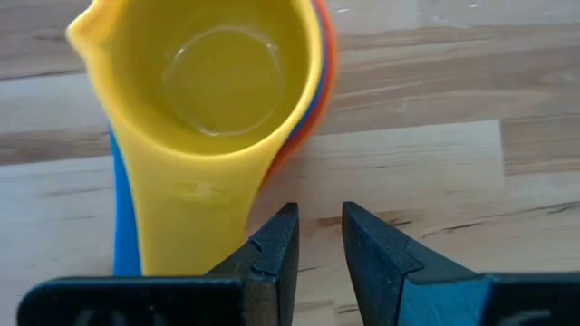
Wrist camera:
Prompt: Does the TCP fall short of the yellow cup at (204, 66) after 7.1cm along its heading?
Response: no

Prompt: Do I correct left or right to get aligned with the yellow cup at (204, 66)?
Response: left

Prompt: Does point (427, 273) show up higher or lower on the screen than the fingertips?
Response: lower

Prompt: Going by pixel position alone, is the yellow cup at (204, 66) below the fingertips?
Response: no

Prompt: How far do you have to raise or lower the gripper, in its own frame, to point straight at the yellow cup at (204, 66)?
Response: 5.0cm up

